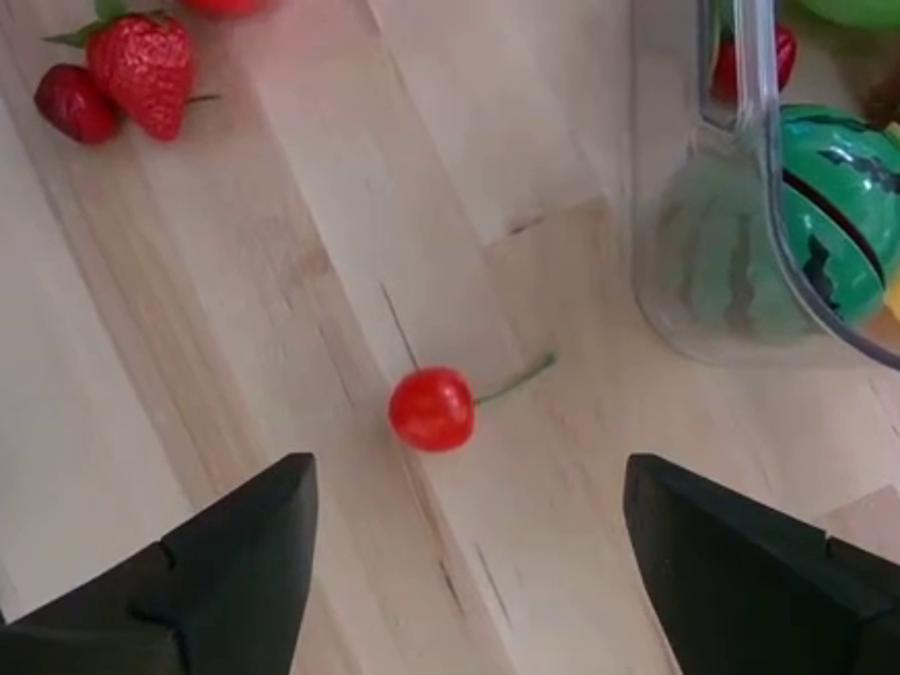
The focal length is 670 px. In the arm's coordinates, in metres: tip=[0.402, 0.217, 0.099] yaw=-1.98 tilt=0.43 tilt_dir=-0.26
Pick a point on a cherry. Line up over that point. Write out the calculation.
Cherry: at (433, 408)
Going straight down, the gripper lands at: (483, 448)
Offset right in the image ≈ -0.015 m
Offset up in the image ≈ 0.013 m
Image right, in the arm's axes = (cos(yaw), sin(yaw)) = (cos(-1.98), sin(-1.98)) = (-0.398, -0.917)
Image up, in the arm's axes = (-sin(yaw), cos(yaw)) = (0.917, -0.398)
Move = offset right × image right + offset up × image up = -0.015 × (-0.398, -0.917) + 0.013 × (0.917, -0.398) = (0.018, 0.009) m
Goal = tip + move = (0.402, 0.217) + (0.018, 0.009) = (0.420, 0.226) m
Distance to move = √(0.018² + 0.009²) = 0.02012 m
Lined up before the move (within 0.02 m)? 0.02012 ≥ 0.02, so no
